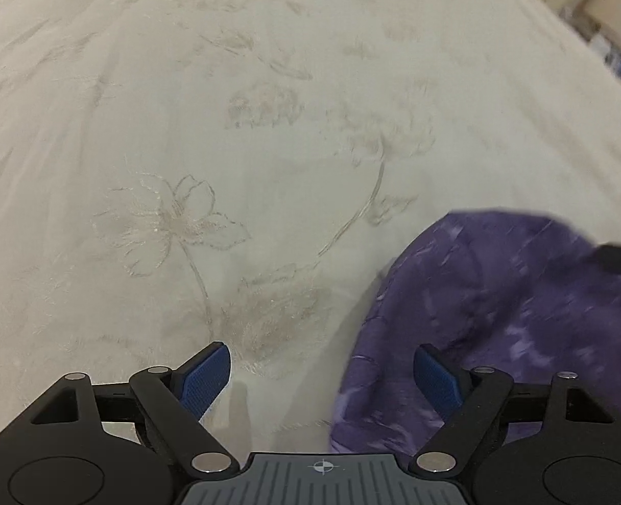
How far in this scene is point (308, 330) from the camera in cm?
19.0

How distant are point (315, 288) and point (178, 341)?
0.077 meters

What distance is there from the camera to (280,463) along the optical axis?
62mm

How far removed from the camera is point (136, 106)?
0.232m

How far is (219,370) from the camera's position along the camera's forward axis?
0.122 m

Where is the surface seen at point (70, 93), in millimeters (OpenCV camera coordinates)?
(-178, -119, 223)

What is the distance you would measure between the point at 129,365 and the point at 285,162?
0.507 feet

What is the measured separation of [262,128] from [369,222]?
0.097 m

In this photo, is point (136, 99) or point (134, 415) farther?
point (136, 99)

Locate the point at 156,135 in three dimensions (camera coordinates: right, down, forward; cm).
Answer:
(-10.0, -7.6, 22.5)

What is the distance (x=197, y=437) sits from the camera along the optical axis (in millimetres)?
68

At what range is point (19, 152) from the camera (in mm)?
189

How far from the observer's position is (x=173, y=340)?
0.547ft

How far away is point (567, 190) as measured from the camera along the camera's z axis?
12.03 inches

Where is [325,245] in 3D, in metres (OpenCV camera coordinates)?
(0.009, -0.004, 0.220)

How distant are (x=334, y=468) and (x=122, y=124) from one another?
0.242 m

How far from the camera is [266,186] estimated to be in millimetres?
230

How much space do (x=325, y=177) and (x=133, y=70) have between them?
17.4cm

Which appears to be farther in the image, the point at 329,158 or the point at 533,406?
the point at 329,158

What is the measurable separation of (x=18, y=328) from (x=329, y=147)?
0.222 m
